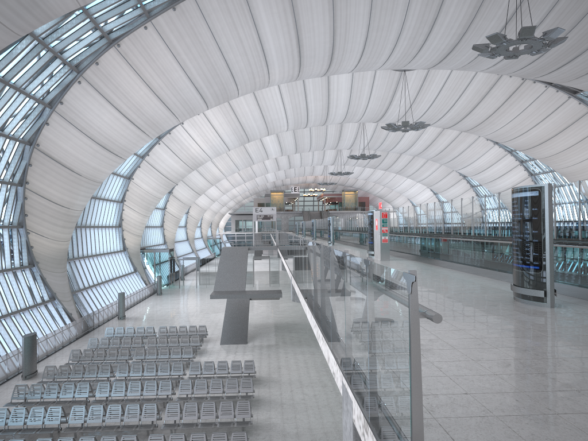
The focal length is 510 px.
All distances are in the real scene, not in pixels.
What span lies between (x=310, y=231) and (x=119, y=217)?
24.5 m

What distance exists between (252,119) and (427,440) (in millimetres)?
44387

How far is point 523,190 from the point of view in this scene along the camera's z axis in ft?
26.5

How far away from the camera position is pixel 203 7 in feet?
80.6

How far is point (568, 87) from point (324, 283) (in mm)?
45563

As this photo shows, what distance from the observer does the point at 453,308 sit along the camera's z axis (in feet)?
25.6

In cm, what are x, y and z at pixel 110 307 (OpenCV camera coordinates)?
(-1286, 610, 3570)

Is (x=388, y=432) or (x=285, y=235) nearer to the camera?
(x=388, y=432)

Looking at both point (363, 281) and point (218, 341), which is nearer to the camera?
point (363, 281)

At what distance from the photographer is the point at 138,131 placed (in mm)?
29926

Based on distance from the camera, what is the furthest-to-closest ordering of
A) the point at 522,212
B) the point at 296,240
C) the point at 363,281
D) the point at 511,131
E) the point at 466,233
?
1. the point at 511,131
2. the point at 466,233
3. the point at 296,240
4. the point at 522,212
5. the point at 363,281

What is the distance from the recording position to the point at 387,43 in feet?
98.1

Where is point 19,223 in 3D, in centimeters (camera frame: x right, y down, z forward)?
(-1505, 17, 2795)

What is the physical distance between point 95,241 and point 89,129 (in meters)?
14.3

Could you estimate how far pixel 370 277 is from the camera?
3191 millimetres

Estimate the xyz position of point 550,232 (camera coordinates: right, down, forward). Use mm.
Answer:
(3868, 178, 7681)

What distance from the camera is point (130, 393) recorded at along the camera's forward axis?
63.6ft

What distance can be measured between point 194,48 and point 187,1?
2.74 m

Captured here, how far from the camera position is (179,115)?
3127 centimetres

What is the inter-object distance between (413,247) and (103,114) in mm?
18264

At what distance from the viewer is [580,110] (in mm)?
44954

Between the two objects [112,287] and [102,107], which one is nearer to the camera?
[102,107]

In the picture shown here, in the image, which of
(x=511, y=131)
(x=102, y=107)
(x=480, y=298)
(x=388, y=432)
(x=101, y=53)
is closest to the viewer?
(x=388, y=432)
